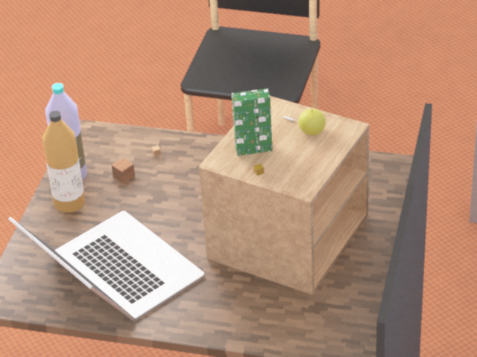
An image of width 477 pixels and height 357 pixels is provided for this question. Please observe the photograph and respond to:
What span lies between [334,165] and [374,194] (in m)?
0.42

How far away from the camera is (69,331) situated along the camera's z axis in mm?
3572

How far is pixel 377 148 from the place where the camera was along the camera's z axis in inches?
214.71

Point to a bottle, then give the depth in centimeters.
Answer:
(63, 165), 380.4 centimeters

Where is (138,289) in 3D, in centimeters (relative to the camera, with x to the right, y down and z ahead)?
(-25.9, 28.8, 364.3)

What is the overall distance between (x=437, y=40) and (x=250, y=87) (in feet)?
4.23

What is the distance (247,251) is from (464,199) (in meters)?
1.76

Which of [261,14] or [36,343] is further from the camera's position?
[261,14]

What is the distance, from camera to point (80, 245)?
12.426ft

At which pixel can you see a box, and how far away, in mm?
[252, 122], 3504 mm

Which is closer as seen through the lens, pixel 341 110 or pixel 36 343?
pixel 36 343

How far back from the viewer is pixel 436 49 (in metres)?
5.94

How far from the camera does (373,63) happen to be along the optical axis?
19.315 ft

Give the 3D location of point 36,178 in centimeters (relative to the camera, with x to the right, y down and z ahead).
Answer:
(-77.8, 0.1, 541.3)

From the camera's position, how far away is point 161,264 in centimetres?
371.4

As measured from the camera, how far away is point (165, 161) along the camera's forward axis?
4062 mm

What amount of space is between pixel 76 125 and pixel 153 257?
454 mm

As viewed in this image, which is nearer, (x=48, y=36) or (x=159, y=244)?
(x=159, y=244)

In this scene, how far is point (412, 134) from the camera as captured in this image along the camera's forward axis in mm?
5507
